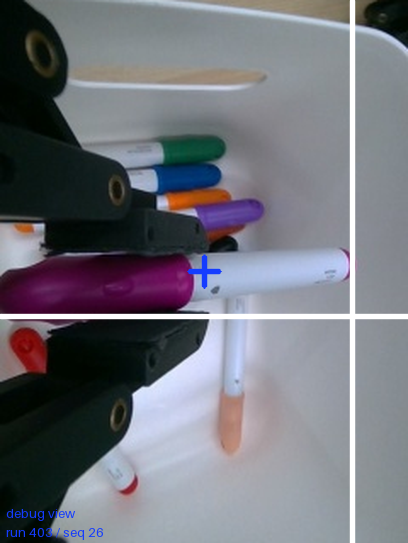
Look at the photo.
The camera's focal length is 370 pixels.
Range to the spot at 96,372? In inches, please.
Close to 2.9 inches.
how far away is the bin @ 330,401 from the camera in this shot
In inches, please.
Roughly 8.9 inches from the viewpoint.
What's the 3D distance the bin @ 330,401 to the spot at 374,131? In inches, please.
Somewhere around 6.1 inches.
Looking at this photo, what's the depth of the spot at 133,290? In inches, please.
Roughly 3.4 inches.
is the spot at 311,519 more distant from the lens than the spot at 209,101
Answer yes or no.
Yes
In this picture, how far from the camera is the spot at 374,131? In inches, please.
It's roughly 6.3 inches from the lens.
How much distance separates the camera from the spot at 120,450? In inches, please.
It's about 10.2 inches away.
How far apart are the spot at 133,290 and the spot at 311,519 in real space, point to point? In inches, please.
It comes to 8.3 inches.
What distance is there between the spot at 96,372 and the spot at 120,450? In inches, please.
~8.4 inches
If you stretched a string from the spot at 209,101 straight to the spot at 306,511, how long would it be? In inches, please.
It's about 9.5 inches.
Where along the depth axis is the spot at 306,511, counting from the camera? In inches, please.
I'd estimate 8.9 inches.
